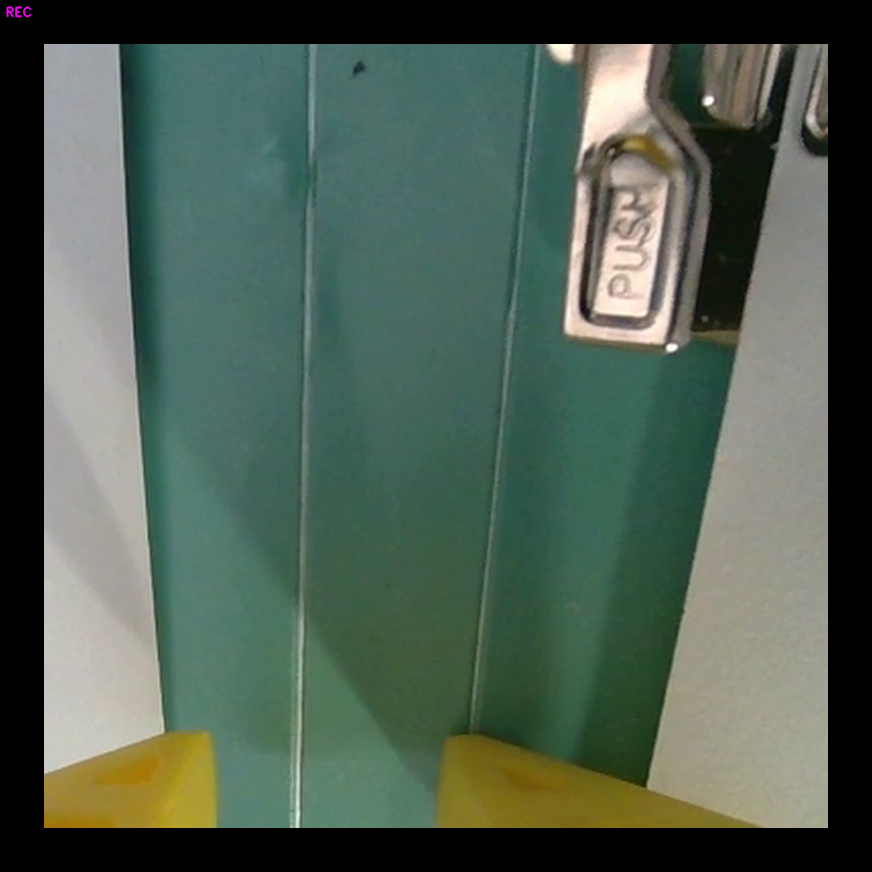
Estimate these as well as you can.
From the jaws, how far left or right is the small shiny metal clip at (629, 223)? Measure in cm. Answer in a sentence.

With respect to the gripper tips, the lateral displacement of the small shiny metal clip at (629, 223) is 2.3 cm right.

